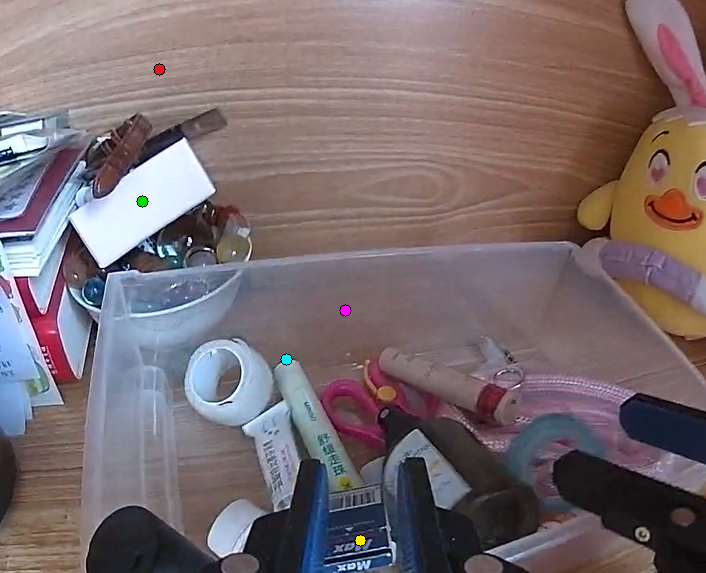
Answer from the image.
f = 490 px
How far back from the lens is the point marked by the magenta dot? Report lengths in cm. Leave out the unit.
25.2
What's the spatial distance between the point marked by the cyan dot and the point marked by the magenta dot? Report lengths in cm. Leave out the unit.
4.4
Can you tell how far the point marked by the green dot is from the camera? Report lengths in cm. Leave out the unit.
22.4
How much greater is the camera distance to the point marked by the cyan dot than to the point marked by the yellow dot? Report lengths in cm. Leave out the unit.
12.3
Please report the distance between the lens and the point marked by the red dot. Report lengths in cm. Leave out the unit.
25.4
